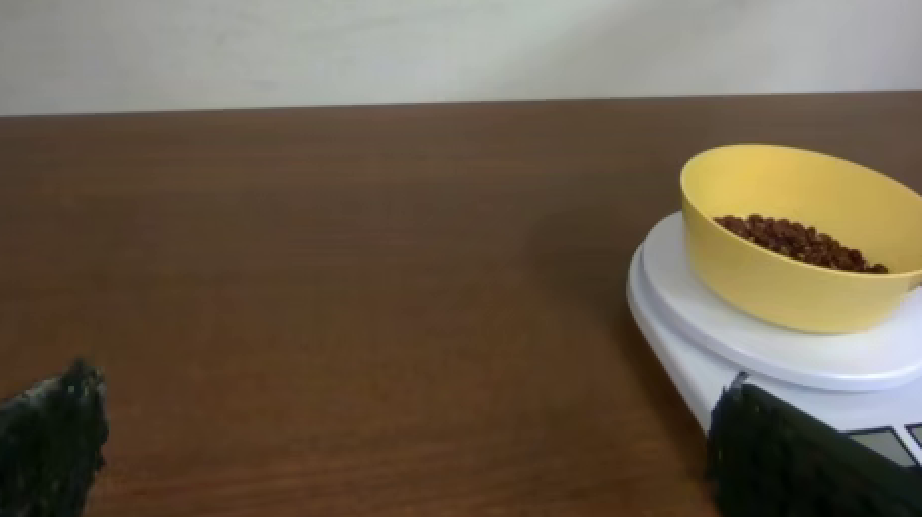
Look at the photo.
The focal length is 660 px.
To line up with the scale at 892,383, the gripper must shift right.
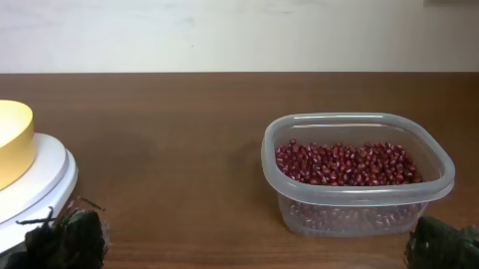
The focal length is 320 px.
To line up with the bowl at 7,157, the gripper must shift left.
